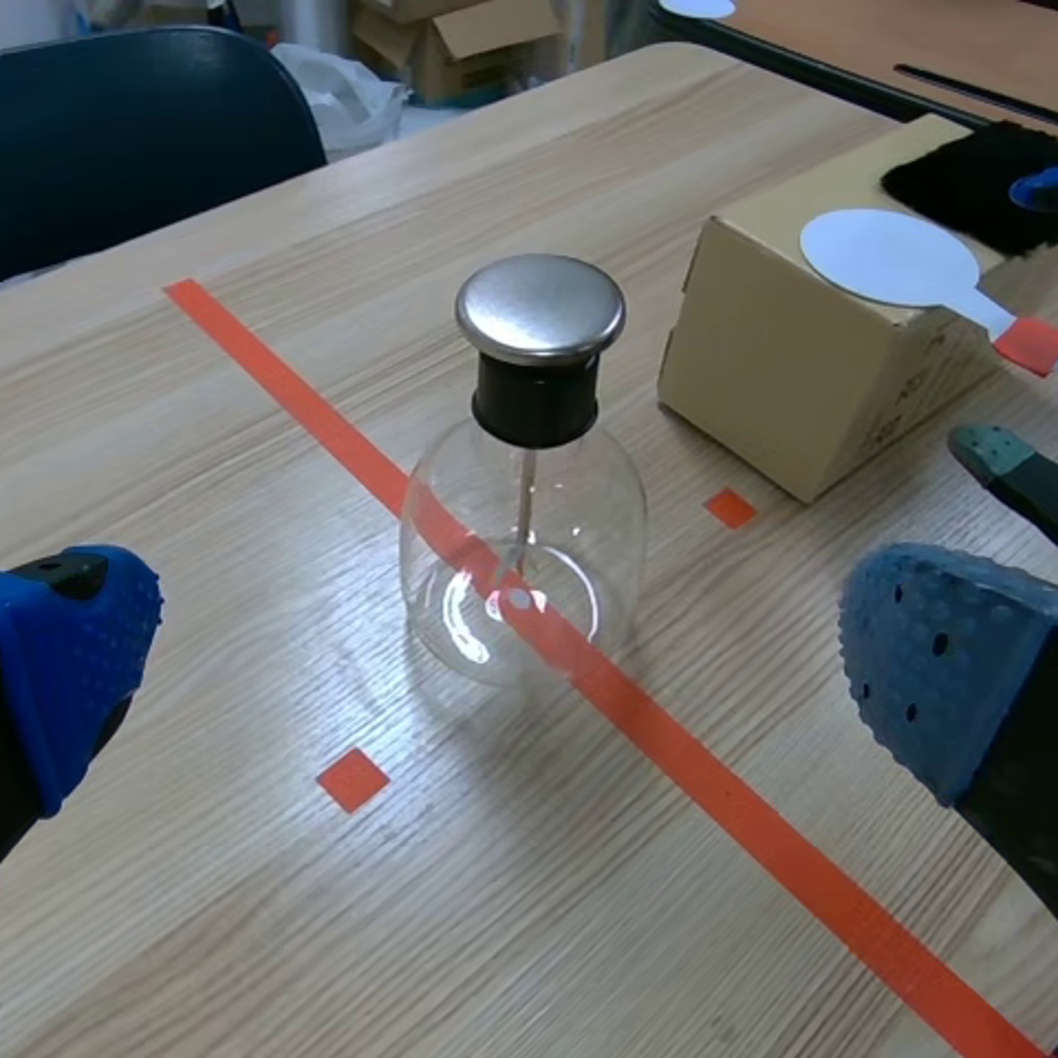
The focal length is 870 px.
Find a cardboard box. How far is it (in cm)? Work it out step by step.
Location: (461, 54)
Edge pixels: (363, 55), (530, 49)
Span in pixels = √((530 − 363)² + (55 − 49)²) = 167 px
Real span ≈ 41.8 cm
Distance from the camera = focal length × real span / span in pixels = 870 × 41.8 / 167 = 217.8 cm
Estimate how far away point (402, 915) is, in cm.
29.0
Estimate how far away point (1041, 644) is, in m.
0.075
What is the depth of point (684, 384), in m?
0.428
